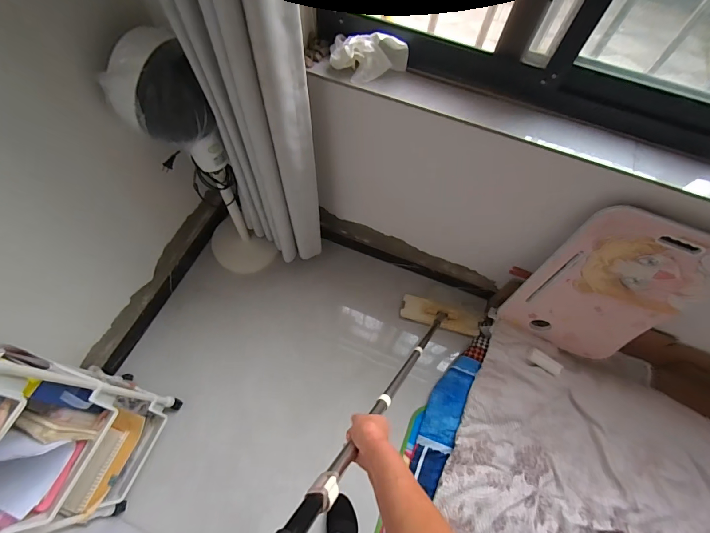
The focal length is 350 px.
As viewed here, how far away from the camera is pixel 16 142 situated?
76.7cm

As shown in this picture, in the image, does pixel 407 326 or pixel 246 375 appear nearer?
pixel 246 375

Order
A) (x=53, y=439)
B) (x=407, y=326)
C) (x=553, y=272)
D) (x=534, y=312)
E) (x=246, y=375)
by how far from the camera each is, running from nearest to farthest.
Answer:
(x=53, y=439)
(x=553, y=272)
(x=534, y=312)
(x=246, y=375)
(x=407, y=326)

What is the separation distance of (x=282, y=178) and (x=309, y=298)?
2.258ft

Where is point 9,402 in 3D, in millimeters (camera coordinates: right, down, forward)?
(-590, 232, 597)

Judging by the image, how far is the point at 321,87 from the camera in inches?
41.77

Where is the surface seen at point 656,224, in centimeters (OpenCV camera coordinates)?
(67.6, -9.5, 78.3)

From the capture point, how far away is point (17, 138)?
2.511 ft

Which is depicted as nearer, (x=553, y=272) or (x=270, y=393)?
(x=553, y=272)

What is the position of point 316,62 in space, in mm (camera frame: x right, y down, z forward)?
(-92, -487, 836)

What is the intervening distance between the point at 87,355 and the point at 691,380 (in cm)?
201.2

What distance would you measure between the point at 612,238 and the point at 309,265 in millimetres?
1057

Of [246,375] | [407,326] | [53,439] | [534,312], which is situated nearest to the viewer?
[53,439]

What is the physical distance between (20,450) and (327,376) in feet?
2.716

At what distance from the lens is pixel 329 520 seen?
104.6 centimetres

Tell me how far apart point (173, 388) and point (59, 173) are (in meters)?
0.746

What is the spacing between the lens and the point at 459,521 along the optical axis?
40.92 inches

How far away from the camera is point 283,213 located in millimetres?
1127

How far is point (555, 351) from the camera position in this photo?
126.7cm

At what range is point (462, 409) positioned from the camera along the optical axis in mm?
1159

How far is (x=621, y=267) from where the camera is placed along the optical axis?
35.72 inches

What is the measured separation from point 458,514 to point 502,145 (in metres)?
1.125

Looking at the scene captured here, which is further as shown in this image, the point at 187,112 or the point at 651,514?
the point at 651,514
